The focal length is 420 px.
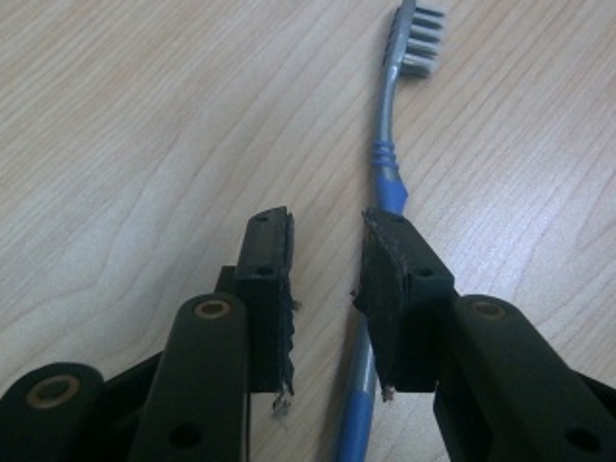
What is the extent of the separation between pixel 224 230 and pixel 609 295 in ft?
0.44

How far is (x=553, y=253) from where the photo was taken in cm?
14.9

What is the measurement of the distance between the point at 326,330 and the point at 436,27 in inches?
4.43

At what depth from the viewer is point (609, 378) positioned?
14.4cm

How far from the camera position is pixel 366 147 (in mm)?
151

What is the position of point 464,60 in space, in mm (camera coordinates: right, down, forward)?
(58, -63, 158)

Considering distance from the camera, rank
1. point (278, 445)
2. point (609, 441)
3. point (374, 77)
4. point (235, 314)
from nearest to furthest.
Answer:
point (609, 441)
point (235, 314)
point (278, 445)
point (374, 77)

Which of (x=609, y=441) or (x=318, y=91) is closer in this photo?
(x=609, y=441)

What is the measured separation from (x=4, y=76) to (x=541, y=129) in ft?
0.65

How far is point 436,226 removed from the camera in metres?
0.15

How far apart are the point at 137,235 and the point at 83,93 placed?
0.06 m

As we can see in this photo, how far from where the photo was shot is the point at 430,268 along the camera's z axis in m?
0.08

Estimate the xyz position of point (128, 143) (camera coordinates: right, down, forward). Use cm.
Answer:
(-6.5, -3.1, 14.7)

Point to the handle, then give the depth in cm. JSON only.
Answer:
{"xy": [385, 164], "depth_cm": 14.0}

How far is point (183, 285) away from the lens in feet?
0.46

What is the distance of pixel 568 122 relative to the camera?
0.16m

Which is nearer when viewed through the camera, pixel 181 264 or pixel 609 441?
pixel 609 441

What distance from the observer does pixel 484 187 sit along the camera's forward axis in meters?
0.15
